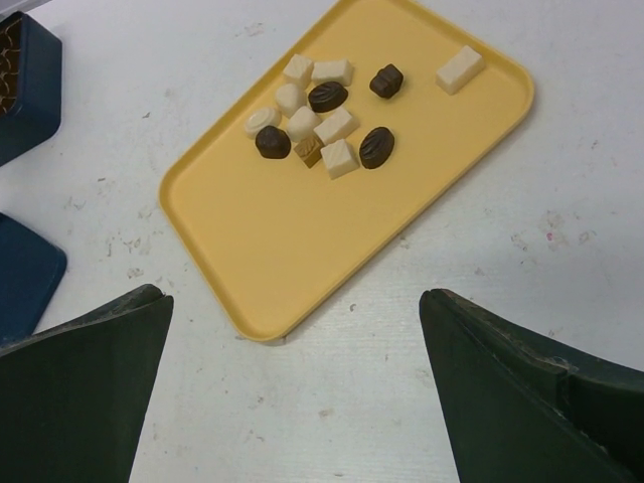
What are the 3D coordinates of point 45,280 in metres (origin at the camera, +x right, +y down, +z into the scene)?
(-0.317, 0.045, 0.483)

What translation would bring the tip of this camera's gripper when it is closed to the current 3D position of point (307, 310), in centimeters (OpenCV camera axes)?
(-0.2, 3.6, 19.7)

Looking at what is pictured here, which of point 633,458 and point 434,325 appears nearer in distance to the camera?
point 633,458

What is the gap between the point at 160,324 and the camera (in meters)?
0.140

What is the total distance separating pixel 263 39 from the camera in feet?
1.540

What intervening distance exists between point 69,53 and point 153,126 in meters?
0.246

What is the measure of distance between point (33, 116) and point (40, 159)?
0.057m

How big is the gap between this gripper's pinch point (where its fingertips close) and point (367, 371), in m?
0.197

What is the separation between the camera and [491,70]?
35.7 centimetres

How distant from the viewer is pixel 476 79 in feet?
1.179

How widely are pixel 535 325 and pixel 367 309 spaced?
115mm

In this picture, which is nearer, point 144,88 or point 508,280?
point 508,280

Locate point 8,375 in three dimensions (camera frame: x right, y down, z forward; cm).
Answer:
(-5.3, 2.3, 7.0)

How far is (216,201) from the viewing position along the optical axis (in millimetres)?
423

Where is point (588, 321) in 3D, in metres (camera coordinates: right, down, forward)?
(0.169, 0.051, 0.284)

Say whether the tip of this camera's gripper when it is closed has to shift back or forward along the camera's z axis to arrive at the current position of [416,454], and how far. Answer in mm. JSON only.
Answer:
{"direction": "forward", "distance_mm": 147}

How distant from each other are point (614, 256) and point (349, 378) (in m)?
0.197

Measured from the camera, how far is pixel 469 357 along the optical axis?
0.365ft

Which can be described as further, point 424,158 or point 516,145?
point 424,158

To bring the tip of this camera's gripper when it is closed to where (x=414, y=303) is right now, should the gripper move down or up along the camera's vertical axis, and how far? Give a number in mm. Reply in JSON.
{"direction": "down", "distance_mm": 28}

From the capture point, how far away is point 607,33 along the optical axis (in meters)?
0.335

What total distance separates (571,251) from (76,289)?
0.466m

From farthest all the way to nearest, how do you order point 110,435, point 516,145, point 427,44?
1. point 427,44
2. point 516,145
3. point 110,435

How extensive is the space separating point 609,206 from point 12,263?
616 millimetres

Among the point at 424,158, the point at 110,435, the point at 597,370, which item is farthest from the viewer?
the point at 424,158

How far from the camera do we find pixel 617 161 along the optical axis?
12.05 inches

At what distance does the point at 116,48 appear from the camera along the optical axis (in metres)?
0.568
